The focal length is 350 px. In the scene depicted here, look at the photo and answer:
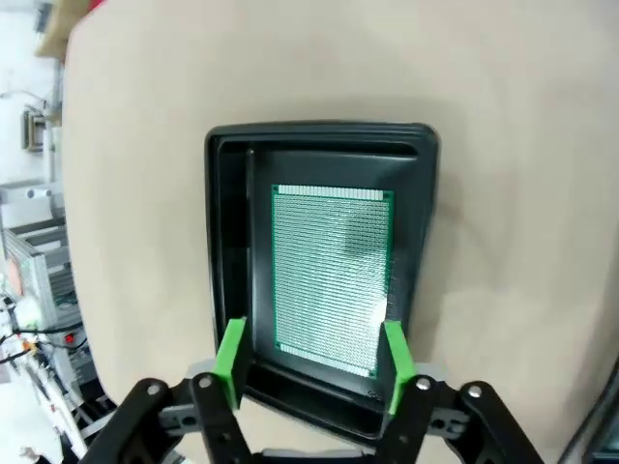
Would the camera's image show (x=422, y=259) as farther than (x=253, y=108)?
No

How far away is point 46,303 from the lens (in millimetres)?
1127

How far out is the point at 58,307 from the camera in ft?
3.888

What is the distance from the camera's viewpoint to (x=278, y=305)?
24.1 centimetres

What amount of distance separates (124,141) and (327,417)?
1.018 feet

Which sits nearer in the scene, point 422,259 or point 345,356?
point 422,259

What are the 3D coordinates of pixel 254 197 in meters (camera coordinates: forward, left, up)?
(0.231, 0.037, 0.030)

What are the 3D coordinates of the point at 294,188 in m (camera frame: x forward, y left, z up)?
(0.214, 0.009, 0.033)

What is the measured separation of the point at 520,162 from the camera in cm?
14.6

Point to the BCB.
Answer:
(331, 276)

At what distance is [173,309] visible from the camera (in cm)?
31.3

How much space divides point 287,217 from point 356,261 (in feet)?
0.173

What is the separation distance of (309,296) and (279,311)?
0.030 m

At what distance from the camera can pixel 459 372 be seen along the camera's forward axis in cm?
18.5

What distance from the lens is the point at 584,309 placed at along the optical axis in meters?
0.141

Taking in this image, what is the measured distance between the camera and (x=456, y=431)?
0.303 feet

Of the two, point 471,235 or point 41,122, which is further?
point 41,122

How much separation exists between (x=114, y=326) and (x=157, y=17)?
1.219 feet
